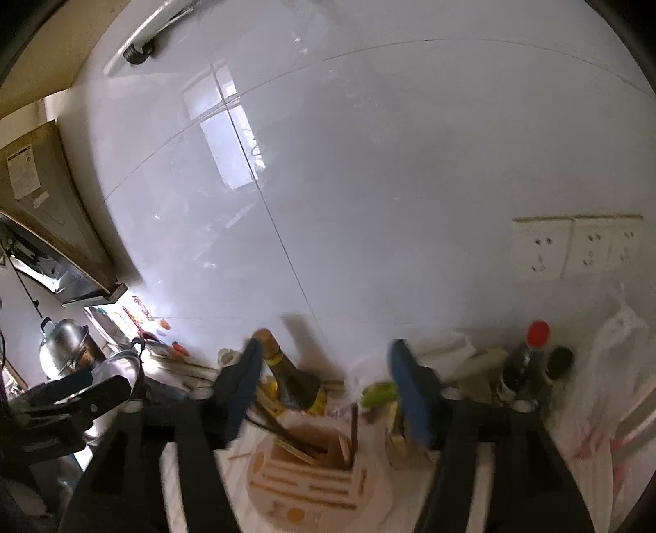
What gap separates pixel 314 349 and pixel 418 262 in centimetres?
24.1

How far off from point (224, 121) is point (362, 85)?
0.148m

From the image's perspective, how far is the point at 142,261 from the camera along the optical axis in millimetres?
396

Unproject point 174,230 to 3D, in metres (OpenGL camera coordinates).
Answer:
(-0.234, 0.077, -0.328)

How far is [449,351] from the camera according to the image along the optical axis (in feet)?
1.022

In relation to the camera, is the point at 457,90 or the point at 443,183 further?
the point at 443,183

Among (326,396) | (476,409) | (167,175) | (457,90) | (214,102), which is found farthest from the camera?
(326,396)

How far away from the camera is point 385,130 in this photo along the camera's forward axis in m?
0.198

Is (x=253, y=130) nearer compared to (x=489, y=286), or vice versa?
(x=253, y=130)

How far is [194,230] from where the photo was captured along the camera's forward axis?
1.047ft

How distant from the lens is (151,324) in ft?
1.837

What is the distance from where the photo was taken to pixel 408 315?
32.8 centimetres

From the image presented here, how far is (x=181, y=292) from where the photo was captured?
16.63 inches

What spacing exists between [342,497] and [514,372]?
10.55 inches

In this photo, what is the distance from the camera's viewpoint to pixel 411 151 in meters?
0.204

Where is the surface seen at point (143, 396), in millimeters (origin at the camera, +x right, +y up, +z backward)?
(-483, -301, -477)

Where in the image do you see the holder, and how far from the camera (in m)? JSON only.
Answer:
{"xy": [315, 479], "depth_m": 0.201}

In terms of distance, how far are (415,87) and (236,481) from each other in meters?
0.670
